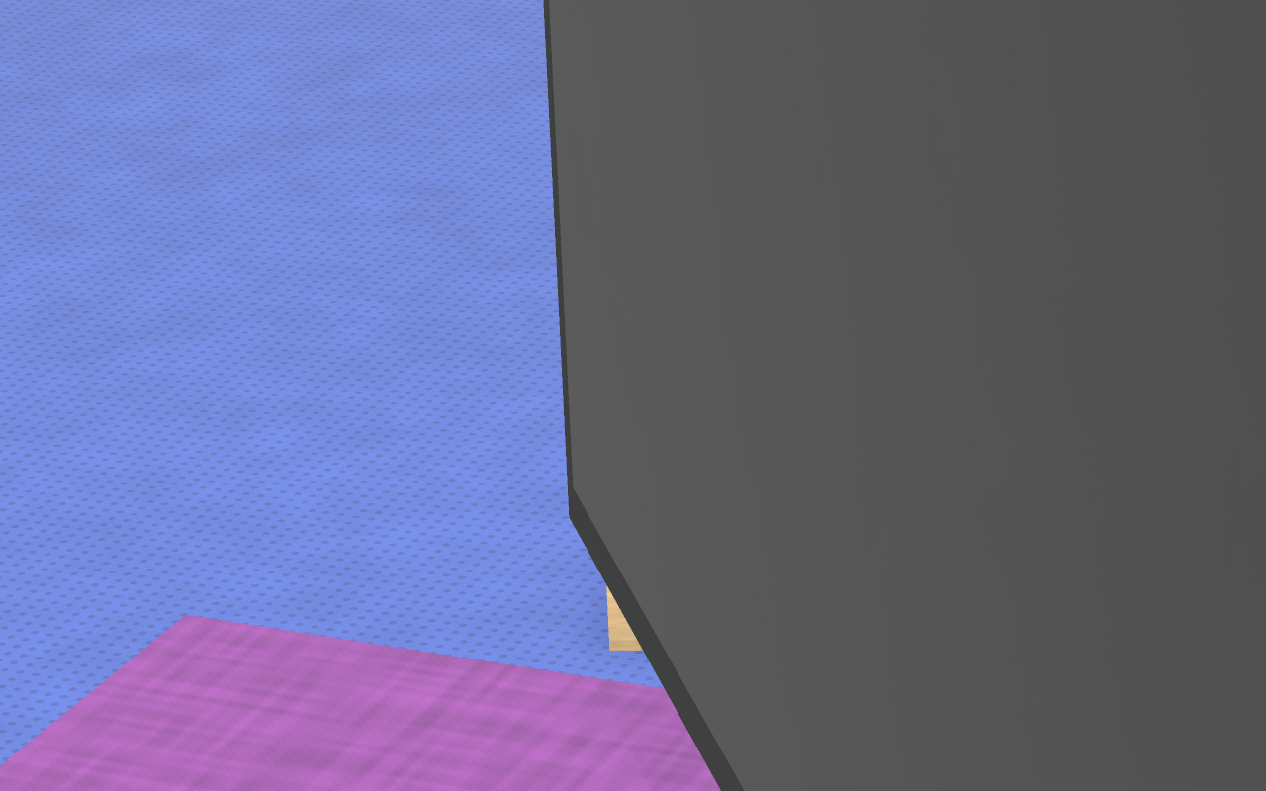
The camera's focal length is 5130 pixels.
Query: Work out which of the spot at pixel (966, 737) and the spot at pixel (604, 763) is closer to the camera.
1: the spot at pixel (604, 763)
2: the spot at pixel (966, 737)
Result: 2
Query: Is the spot at pixel (45, 320) at a shallower depth than the spot at pixel (1058, 308)?
1: No
2: Yes
Result: 1
Query: depth from camera for the spot at pixel (107, 777)
1: 3.97 meters
2: 1.22 meters
3: 7.17 meters
4: 2.20 meters
Result: 2
Query: Where along the depth axis is the spot at pixel (845, 124), counting from the camera?
1: 1.49 meters
2: 0.86 meters
Result: 2
